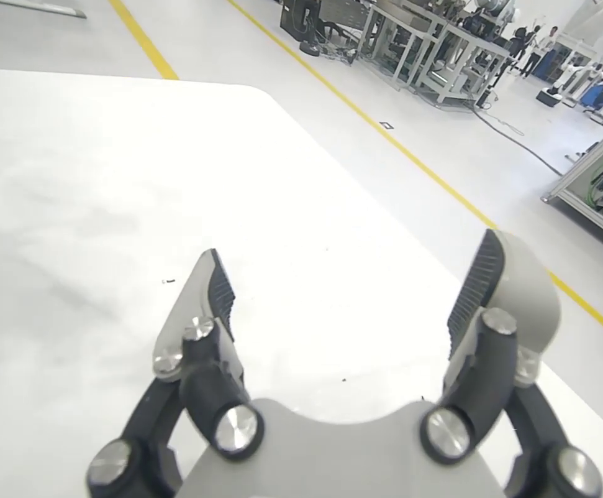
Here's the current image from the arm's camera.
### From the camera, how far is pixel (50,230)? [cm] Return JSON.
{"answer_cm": 34.9}

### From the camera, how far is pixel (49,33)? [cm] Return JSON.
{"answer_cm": 196.6}

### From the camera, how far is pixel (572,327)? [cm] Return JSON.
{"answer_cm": 137.6}

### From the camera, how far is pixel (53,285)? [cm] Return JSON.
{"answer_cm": 31.3}

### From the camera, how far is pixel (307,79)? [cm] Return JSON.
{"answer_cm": 267.3}

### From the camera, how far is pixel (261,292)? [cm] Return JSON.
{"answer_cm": 36.0}

